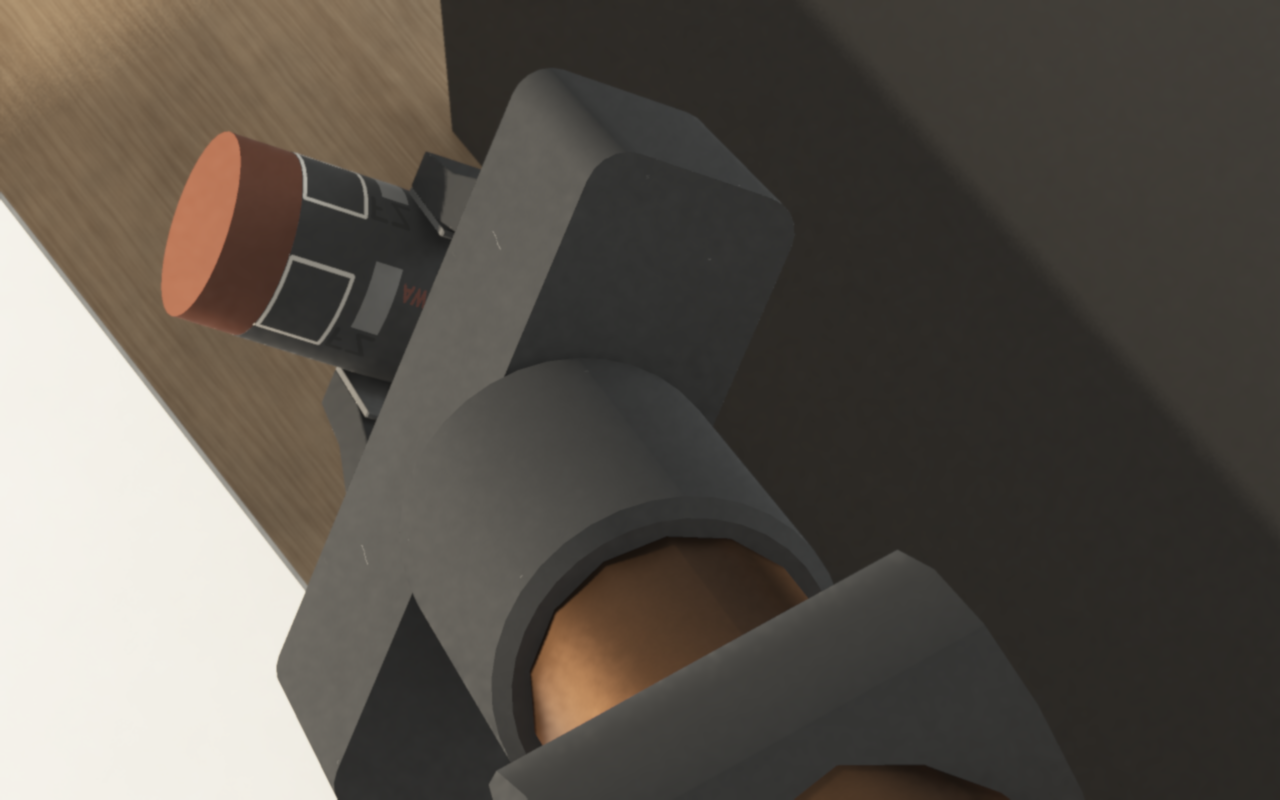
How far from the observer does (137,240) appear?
2224mm

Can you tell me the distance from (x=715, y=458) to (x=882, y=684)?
113 millimetres

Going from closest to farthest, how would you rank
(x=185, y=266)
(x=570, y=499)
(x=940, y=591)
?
1. (x=940, y=591)
2. (x=570, y=499)
3. (x=185, y=266)

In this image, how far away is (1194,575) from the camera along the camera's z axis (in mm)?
1687

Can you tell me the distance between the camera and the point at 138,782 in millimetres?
1233

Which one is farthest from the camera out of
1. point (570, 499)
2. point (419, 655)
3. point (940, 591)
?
point (419, 655)

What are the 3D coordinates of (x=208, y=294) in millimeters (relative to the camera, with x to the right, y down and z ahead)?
(-94, -23, 911)

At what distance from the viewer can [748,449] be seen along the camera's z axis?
83.63 inches

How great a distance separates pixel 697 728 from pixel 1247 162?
0.778 m

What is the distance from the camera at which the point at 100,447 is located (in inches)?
50.36

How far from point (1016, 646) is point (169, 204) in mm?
563

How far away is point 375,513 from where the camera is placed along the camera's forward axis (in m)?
0.856

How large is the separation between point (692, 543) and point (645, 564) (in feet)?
0.035

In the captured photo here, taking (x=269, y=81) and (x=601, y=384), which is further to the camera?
(x=269, y=81)

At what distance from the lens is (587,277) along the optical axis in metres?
0.811

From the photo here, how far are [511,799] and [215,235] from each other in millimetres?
257

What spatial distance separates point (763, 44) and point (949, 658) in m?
1.097

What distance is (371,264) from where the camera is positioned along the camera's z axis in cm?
91.9

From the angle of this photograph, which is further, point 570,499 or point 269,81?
point 269,81

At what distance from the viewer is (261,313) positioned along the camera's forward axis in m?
0.917

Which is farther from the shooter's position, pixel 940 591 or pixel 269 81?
pixel 269 81

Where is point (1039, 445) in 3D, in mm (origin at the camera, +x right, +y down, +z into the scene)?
(168, 19, 1753)

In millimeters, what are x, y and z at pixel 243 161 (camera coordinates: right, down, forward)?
(-87, -52, 912)
